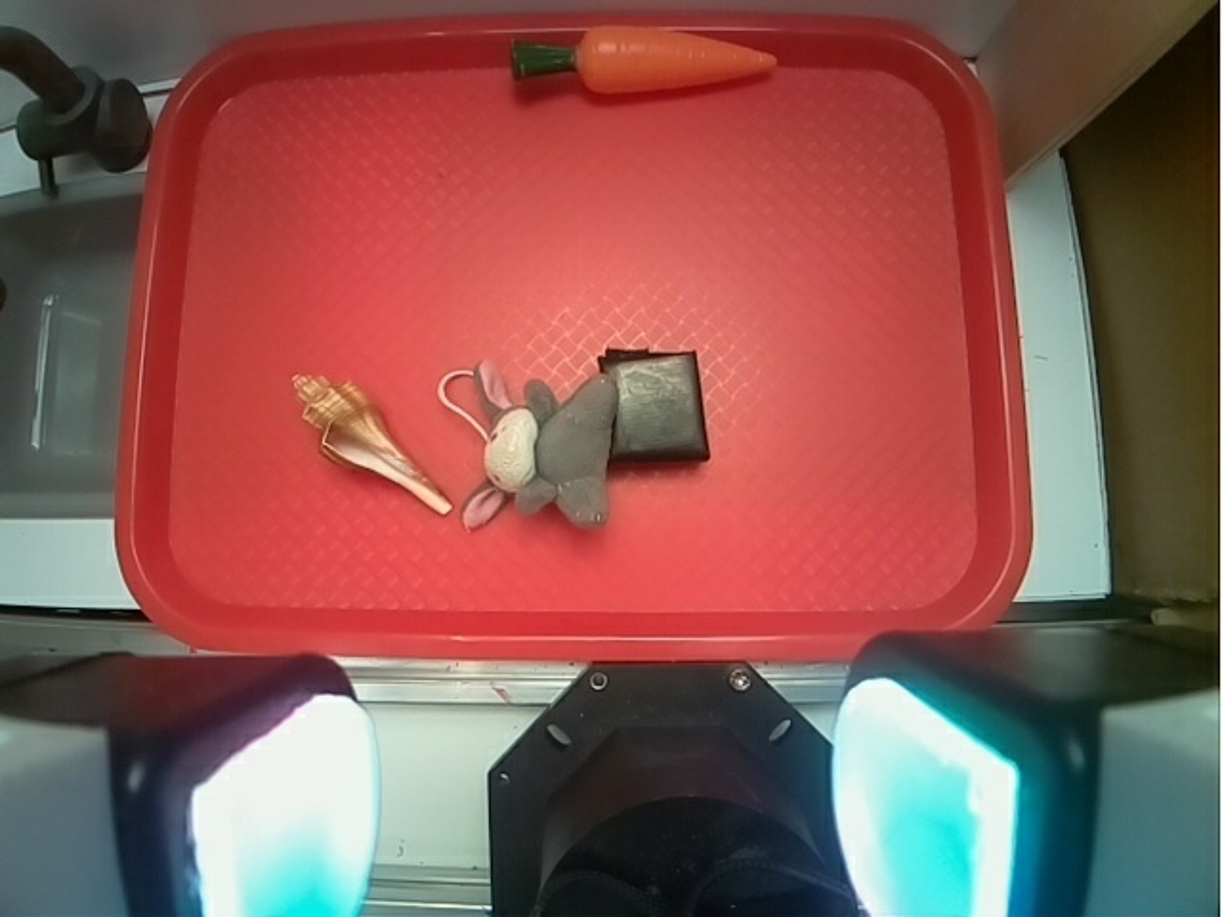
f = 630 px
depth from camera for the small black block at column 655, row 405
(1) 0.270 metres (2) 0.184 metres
(1) 0.270 metres
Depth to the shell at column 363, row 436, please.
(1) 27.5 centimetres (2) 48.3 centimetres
(1) 27.5 centimetres
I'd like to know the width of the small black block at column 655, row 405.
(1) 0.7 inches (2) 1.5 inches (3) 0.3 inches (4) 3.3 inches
(2) 1.5 inches
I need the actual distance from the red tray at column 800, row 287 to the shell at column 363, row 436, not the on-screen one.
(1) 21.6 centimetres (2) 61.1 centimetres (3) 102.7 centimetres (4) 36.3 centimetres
(1) 21.6 centimetres
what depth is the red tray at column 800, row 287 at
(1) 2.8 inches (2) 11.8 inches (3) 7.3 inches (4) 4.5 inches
(2) 11.8 inches
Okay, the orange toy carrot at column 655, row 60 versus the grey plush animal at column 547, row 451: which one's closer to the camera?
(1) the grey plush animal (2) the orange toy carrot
(1) the grey plush animal
